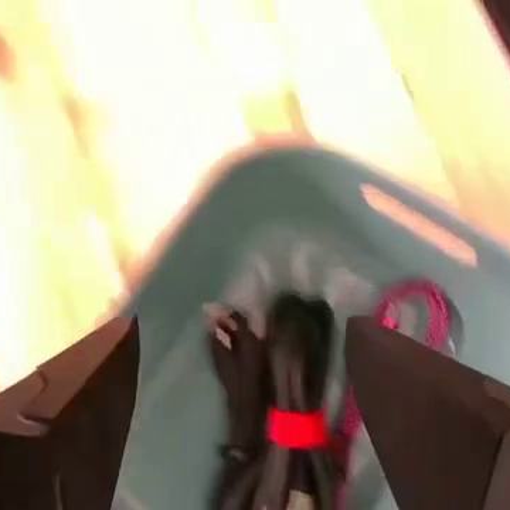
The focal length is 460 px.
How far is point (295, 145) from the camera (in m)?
0.24
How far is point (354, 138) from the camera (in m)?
0.23
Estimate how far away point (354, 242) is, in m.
0.23
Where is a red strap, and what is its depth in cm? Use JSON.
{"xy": [296, 427], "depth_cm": 20.5}
